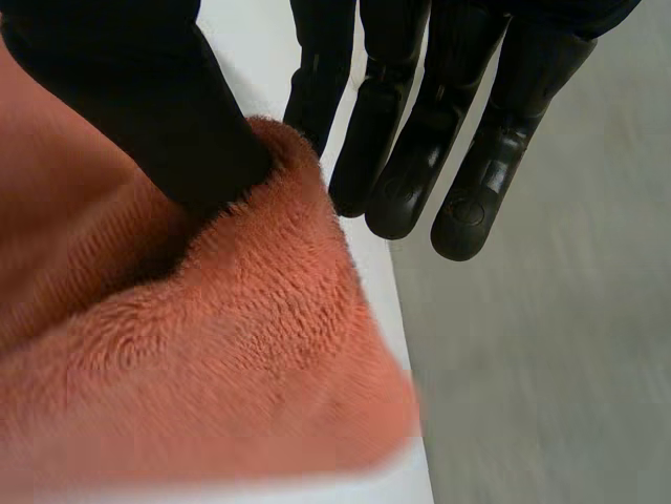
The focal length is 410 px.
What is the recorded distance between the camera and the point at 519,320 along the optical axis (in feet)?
2.045

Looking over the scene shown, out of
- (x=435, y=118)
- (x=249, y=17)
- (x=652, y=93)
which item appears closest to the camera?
(x=435, y=118)

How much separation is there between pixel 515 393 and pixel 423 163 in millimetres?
567

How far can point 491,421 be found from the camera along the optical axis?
1.953 ft

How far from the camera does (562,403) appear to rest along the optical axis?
56.1 cm

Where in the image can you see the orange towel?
(240, 347)

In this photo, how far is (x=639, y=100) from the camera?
647mm

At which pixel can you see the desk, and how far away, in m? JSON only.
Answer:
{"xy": [247, 62], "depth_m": 0.449}

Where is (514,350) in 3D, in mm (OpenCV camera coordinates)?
(272, 151, 613)

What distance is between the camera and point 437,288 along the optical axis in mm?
703

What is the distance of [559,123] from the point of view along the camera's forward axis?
2.289 ft

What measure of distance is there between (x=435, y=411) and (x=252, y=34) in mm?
583

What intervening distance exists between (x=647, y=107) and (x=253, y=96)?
61.2 centimetres

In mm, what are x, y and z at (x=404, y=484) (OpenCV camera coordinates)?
(90, 292, 508)

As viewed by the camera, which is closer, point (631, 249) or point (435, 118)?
point (435, 118)

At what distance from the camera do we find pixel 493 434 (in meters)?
0.589

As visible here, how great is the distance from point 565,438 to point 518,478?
8.4cm

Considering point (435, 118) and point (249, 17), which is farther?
point (249, 17)

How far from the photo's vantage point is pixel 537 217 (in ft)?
2.172
